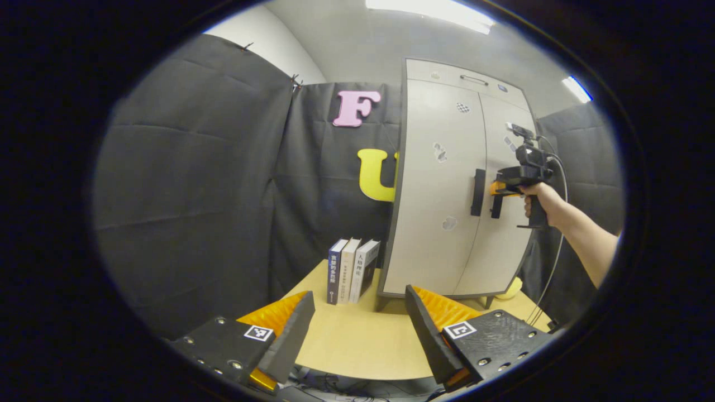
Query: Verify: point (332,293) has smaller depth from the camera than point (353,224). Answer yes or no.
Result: Yes.
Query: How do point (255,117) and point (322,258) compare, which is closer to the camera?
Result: Point (255,117).
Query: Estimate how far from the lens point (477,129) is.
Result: 446 millimetres.
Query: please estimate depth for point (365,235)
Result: 1129 millimetres.
